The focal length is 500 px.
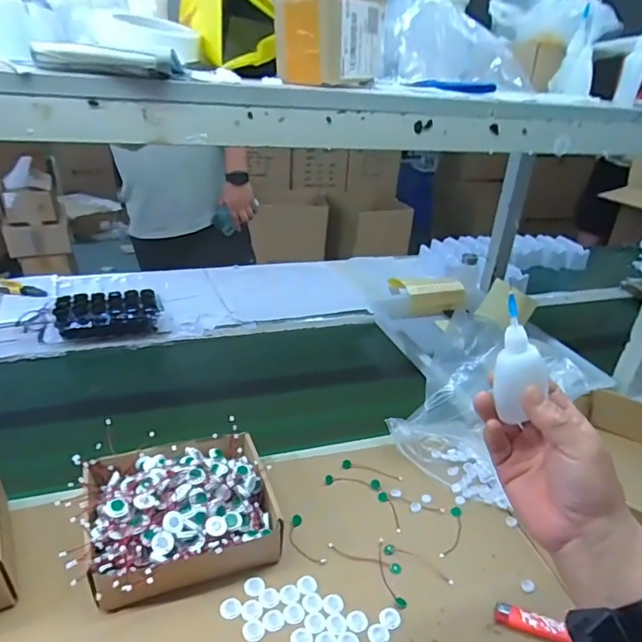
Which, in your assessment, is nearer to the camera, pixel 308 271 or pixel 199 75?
pixel 199 75

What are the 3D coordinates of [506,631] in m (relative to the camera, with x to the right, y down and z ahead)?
(0.205, 0.344, 0.516)

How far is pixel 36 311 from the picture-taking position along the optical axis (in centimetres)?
111.5

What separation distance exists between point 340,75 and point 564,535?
53.1 centimetres

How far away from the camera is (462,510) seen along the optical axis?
2.200 ft

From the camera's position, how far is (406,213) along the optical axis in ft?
8.812

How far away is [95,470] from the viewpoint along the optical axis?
621mm

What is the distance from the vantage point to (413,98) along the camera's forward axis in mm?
598

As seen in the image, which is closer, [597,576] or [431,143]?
[597,576]

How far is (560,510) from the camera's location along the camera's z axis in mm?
364

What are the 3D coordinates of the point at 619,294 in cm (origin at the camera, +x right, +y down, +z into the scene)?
(79.0, -6.5, 131.9)

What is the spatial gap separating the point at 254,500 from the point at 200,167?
1.181m

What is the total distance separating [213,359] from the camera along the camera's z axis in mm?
1120

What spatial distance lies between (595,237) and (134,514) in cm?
260.2

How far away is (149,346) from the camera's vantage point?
1.062m

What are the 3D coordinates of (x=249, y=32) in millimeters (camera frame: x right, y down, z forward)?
(-90, -362, 680)

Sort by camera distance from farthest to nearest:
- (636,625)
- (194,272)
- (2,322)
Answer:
(194,272) → (2,322) → (636,625)

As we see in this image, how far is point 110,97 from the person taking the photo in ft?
1.679

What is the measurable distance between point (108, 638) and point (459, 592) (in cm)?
38.8

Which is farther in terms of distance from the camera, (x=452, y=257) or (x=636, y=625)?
(x=452, y=257)

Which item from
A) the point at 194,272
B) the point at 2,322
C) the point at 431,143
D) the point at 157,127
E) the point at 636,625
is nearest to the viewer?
the point at 636,625

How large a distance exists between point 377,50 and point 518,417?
1.603 ft

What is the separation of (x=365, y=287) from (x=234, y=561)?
0.913 meters
